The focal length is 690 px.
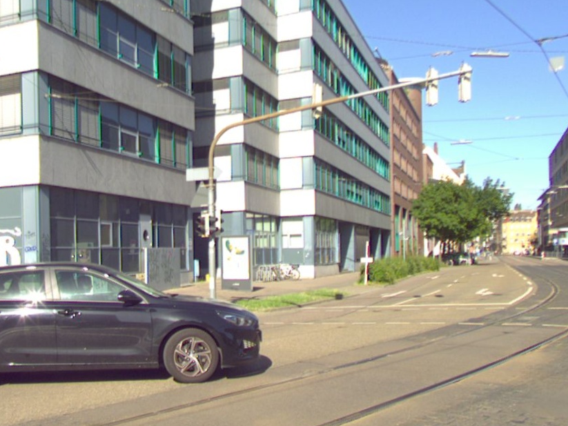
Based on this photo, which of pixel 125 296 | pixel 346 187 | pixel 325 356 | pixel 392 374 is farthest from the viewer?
pixel 346 187

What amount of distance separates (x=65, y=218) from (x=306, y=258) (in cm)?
2429

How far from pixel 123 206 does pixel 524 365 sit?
20831 millimetres

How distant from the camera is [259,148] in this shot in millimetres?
42716

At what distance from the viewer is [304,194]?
46.4 meters

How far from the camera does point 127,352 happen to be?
7637 millimetres

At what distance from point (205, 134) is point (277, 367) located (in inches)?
1260

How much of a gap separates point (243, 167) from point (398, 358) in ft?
100

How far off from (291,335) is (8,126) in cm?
1361

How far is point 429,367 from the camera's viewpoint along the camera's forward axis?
930 centimetres

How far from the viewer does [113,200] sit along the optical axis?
1055 inches

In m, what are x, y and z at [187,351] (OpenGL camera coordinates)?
(-1.09, -1.54, -7.76)

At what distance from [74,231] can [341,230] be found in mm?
37531

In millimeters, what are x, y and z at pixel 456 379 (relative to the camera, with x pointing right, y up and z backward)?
(1935, -1883, -8524)

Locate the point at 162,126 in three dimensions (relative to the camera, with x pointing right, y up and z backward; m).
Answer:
(-5.67, 3.96, -32.03)

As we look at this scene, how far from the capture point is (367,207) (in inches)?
2681

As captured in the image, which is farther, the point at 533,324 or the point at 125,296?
the point at 533,324

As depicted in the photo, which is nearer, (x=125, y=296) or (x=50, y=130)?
(x=125, y=296)

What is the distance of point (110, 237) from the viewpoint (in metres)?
26.8

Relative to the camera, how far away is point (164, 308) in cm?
786

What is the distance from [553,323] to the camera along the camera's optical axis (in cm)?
1586

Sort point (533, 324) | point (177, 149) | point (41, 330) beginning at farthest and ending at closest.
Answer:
point (177, 149) → point (533, 324) → point (41, 330)

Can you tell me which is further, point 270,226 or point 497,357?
point 270,226
